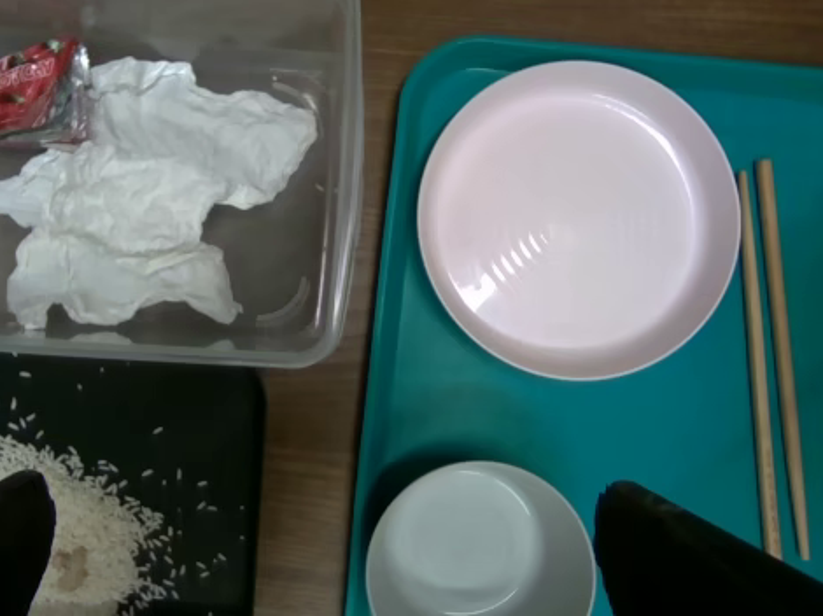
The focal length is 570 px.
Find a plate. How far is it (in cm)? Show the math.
Position in the image: (580, 193)
Edges: (419, 220), (738, 220)
Size in pixels = 738 - 419 = 319 px
Actual size ≈ 18.7 cm
Distance from the camera = focal length × actual size / size in pixels = 570 × 18.7 / 319 = 33.4 cm
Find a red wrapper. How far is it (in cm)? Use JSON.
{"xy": [13, 105], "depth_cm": 31.7}
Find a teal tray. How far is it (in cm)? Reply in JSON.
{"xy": [654, 429], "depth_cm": 34.6}
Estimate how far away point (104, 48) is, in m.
0.340
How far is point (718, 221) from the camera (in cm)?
33.4
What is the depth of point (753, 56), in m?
0.354
